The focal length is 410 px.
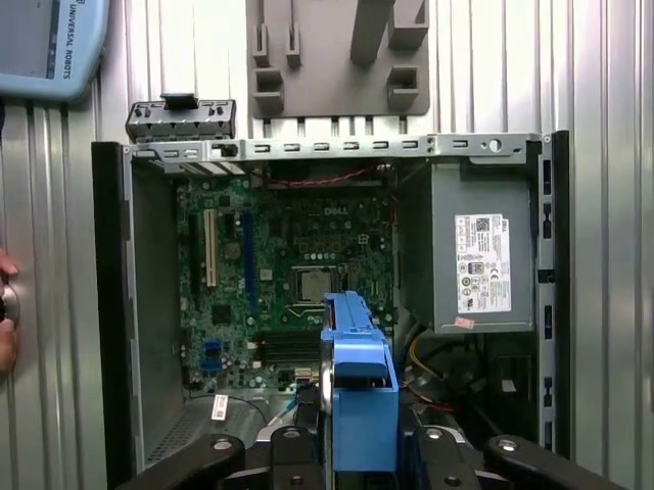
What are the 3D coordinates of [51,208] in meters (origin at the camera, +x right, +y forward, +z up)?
(-0.327, 0.475, 0.049)

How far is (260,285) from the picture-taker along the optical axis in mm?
460

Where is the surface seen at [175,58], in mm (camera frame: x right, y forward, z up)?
(-178, 470, 225)

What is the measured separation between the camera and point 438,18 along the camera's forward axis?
0.470 m

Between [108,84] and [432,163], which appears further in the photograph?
[108,84]

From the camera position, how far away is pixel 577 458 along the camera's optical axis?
487 mm

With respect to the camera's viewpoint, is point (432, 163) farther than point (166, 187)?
No

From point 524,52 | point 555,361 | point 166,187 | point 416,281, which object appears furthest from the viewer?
point 524,52

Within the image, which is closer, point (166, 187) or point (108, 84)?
point (166, 187)

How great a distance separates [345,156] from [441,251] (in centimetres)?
10.6

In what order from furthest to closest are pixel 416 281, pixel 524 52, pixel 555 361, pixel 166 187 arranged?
pixel 524 52, pixel 166 187, pixel 416 281, pixel 555 361

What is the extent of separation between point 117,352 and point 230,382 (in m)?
0.182

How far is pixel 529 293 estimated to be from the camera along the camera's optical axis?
12.50 inches

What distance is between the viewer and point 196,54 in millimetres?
470

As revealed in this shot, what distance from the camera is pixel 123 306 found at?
30.4 cm

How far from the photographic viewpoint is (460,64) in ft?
1.544

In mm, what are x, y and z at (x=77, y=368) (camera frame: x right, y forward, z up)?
(-299, 479, -141)

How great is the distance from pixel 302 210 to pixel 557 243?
0.256 metres

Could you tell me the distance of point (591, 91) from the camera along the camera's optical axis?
470 millimetres

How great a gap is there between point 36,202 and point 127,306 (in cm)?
27.4

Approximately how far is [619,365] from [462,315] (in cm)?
30.6

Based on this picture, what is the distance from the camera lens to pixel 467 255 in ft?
1.043

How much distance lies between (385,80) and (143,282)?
1.115 feet
